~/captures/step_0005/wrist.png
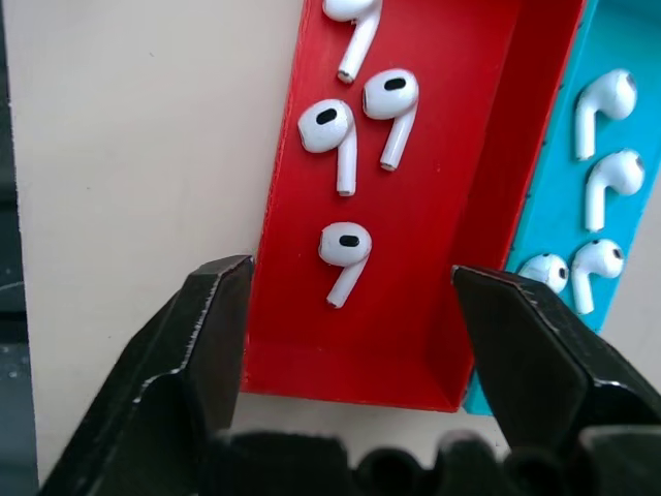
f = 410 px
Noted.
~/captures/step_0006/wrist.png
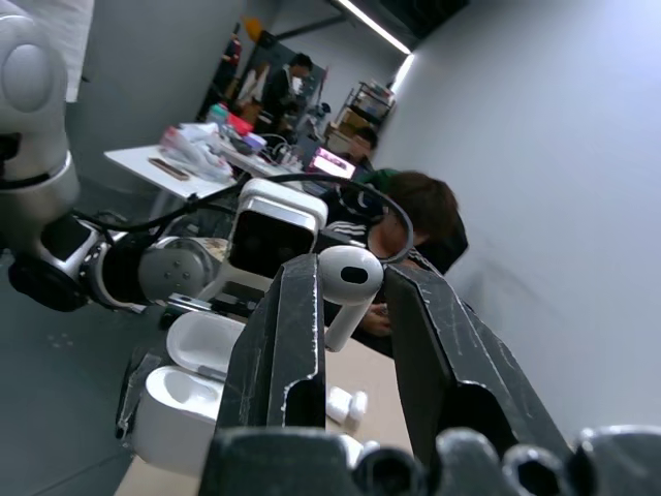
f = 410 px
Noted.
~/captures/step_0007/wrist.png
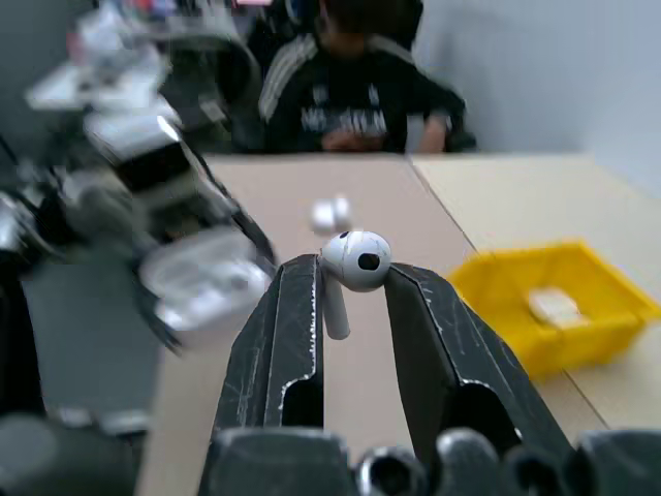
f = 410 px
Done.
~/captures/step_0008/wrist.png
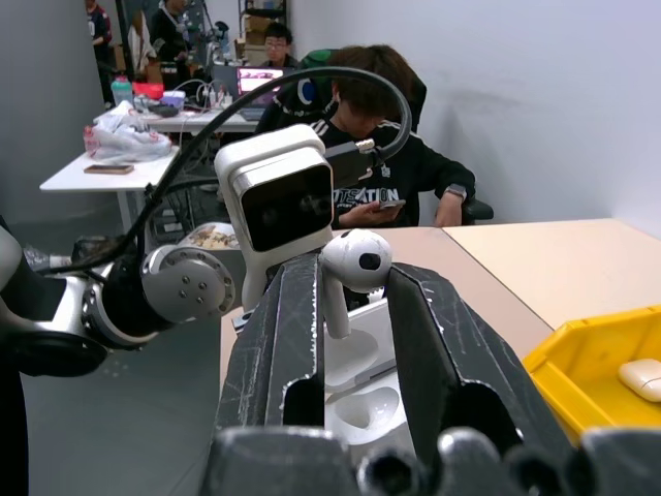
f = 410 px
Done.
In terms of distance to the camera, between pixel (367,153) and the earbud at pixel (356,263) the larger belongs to pixel (367,153).
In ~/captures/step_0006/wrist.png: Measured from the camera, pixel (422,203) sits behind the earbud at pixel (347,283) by 92.1 cm.
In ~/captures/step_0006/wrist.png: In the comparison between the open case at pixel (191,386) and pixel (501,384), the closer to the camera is pixel (501,384).
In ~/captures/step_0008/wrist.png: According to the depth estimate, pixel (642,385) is 37.1 cm from the camera.
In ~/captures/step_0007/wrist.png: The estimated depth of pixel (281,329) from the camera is 6.5 cm.
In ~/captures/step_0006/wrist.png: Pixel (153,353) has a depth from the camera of 15.6 cm.
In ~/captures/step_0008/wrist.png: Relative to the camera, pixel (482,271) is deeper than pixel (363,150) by 40.9 cm.
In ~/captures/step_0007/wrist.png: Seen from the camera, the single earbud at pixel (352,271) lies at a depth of 9.1 cm.
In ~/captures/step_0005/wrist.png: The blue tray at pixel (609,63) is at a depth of 14.1 cm.
